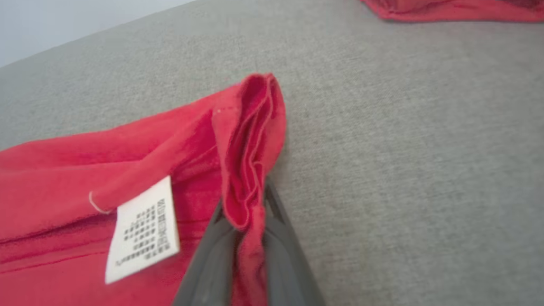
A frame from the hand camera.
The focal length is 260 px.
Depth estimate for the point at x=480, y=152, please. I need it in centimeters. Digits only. 11.4
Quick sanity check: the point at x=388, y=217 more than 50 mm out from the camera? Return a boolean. true
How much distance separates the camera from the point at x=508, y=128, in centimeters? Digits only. 11.9
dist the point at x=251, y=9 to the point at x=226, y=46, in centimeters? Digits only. 6.9
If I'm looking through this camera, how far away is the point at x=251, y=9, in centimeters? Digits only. 25.0
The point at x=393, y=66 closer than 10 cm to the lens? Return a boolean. false
